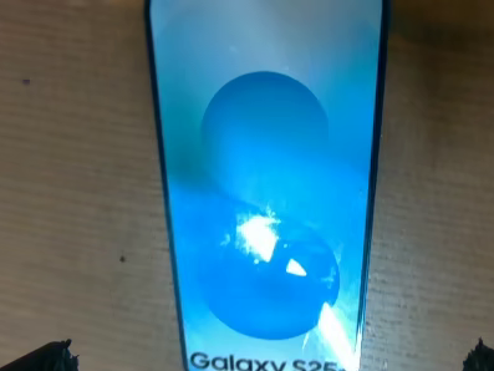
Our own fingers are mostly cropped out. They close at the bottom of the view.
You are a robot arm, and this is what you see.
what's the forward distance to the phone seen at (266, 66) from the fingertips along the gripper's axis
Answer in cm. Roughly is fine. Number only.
7

